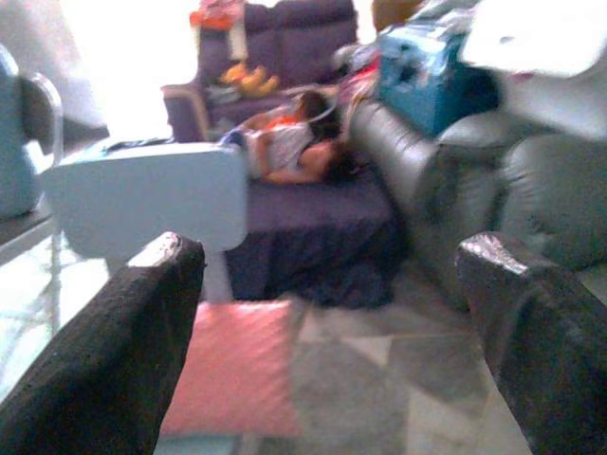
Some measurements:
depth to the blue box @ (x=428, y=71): 38.9 in.
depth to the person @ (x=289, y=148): 53.7 in.
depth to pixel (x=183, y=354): 3.6 in.
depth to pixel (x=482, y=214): 32.5 in.
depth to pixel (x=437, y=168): 36.1 in.
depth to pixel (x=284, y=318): 26.6 in.
